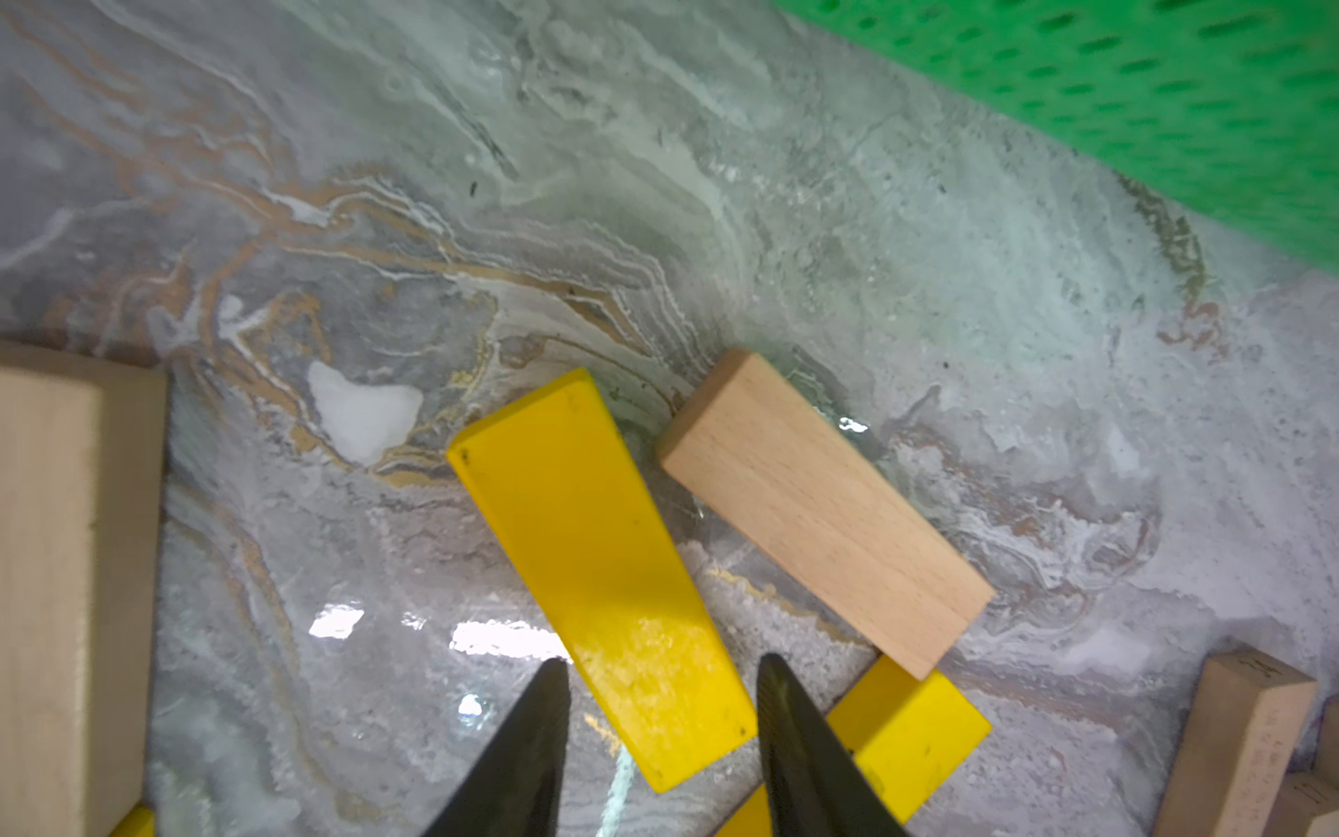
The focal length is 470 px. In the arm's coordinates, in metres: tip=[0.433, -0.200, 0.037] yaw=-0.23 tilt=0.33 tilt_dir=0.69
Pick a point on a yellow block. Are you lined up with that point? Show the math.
Yellow block: pixel (546, 469)
Where the gripper would land: (657, 649)
Offset right in the picture ≈ -0.021 m
Offset up in the picture ≈ 0.040 m
Picture right, in the arm's axes = (cos(yaw), sin(yaw)) = (cos(-0.23), sin(-0.23)) = (0.974, -0.228)
Picture up, in the arm's axes = (-sin(yaw), cos(yaw)) = (0.228, 0.974)
Move = offset right × picture right + offset up × picture up = -0.021 × (0.974, -0.228) + 0.040 × (0.228, 0.974) = (-0.011, 0.044) m
Goal = tip + move = (0.433, -0.200) + (-0.011, 0.044) = (0.422, -0.156) m
Length of the move = √((-0.011)² + 0.044²) = 0.045 m
Lined up (within 0.02 m)? 0.045 ≥ 0.02, so no
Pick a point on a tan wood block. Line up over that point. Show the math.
Tan wood block: pixel (1211, 754)
Where the gripper would land: (657, 649)
Offset right in the picture ≈ 0.192 m
Offset up in the picture ≈ -0.072 m
Picture right, in the arm's axes = (cos(yaw), sin(yaw)) = (cos(-0.23), sin(-0.23)) = (0.974, -0.228)
Picture up, in the arm's axes = (-sin(yaw), cos(yaw)) = (0.228, 0.974)
Move = offset right × picture right + offset up × picture up = 0.192 × (0.974, -0.228) + (-0.072) × (0.228, 0.974) = (0.171, -0.114) m
Goal = tip + move = (0.433, -0.200) + (0.171, -0.114) = (0.604, -0.314) m
Length of the move = √(0.171² + (-0.114)²) = 0.206 m
Lined up before the move (within 0.02 m)? 0.206 ≥ 0.02, so no
